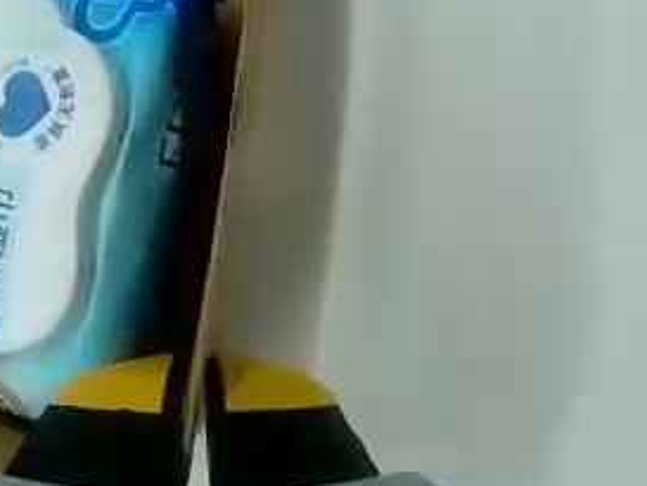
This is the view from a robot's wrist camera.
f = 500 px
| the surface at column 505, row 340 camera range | 17 cm |
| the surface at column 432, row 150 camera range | 17 cm |
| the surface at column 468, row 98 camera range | 17 cm |
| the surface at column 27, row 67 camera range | 10 cm |
